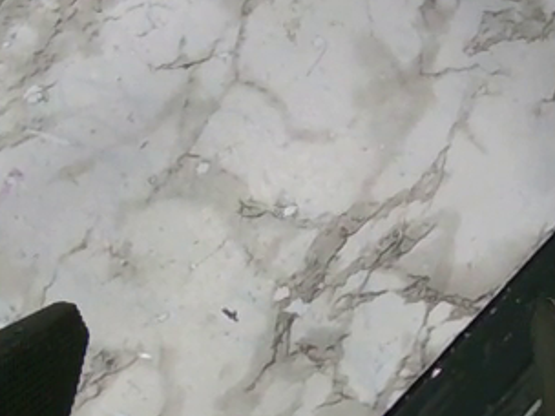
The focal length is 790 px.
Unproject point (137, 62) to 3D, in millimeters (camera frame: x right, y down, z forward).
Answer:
(-57, -60, 335)

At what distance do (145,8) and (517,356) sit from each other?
0.868ft

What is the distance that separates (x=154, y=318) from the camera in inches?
13.29

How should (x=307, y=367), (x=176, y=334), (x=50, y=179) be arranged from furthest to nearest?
(x=307, y=367) → (x=176, y=334) → (x=50, y=179)

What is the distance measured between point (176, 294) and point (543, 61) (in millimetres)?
244

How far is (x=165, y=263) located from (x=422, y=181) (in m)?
0.139

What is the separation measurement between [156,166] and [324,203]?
82 millimetres

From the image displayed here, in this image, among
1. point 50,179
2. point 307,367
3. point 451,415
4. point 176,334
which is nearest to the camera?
point 50,179

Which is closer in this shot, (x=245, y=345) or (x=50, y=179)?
(x=50, y=179)

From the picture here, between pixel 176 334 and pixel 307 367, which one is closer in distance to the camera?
pixel 176 334

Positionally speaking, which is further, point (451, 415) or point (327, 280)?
point (451, 415)

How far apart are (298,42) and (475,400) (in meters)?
0.207

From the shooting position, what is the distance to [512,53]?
424mm

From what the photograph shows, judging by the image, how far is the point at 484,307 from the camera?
41.4cm

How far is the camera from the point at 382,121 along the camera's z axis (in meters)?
0.387

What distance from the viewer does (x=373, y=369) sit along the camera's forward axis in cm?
38.3

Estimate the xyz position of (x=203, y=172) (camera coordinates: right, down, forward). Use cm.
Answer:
(-3.1, -1.5, 34.7)

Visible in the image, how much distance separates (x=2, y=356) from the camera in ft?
0.384

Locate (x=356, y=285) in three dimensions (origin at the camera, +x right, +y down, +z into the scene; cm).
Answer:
(3.9, 3.8, 38.1)

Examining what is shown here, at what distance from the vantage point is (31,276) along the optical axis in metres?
0.317

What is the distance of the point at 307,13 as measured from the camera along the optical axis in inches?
14.56

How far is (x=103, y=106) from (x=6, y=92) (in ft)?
0.121

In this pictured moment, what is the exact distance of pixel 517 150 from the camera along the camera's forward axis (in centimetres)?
42.4
